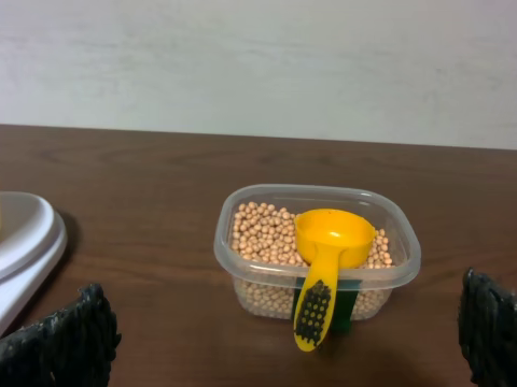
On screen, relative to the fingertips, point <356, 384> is lower.
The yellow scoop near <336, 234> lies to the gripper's right.
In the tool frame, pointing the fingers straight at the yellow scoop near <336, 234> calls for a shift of 5.0 cm right and 8.8 cm down.
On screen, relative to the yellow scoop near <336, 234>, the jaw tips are lower.
